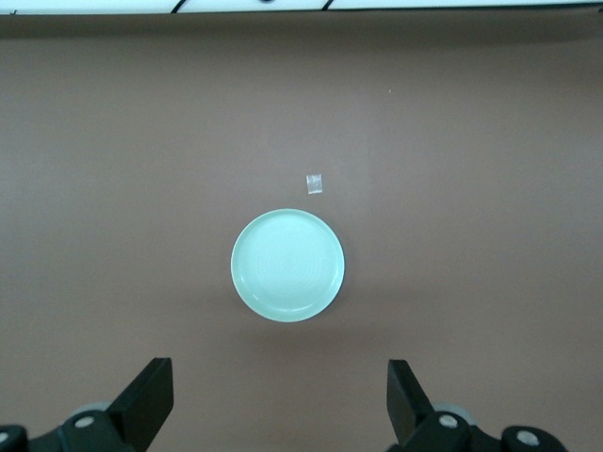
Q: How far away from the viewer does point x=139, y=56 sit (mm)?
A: 606 mm, roughly.
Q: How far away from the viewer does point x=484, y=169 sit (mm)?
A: 597 mm, roughly.
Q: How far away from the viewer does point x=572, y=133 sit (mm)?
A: 591 mm, roughly.
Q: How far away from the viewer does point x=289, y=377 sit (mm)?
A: 615 mm, roughly.
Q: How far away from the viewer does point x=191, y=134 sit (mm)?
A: 608 mm, roughly.
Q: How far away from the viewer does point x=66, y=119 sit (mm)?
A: 612 mm, roughly.
